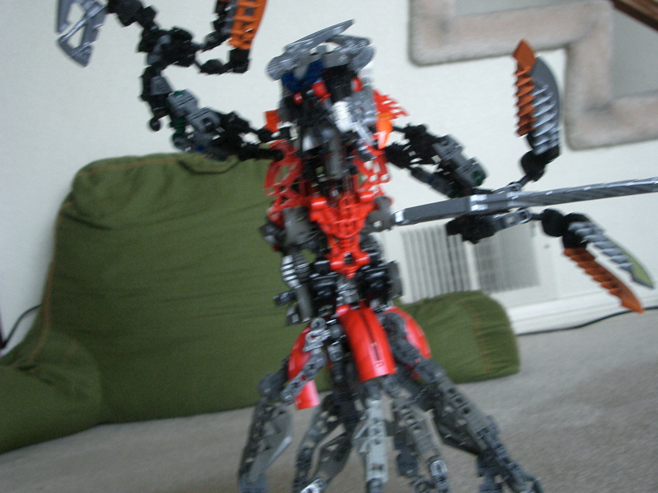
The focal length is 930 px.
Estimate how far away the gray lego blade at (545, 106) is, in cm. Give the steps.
Opposite edges: (538, 57), (536, 155)
Actual size ≈ 6.1 cm
Size in pixels = √((538 - 536)² + (155 - 57)²) = 98 px
Depth = focal length × actual size / size in pixels = 930 × 6.1 / 98 = 57.9 cm
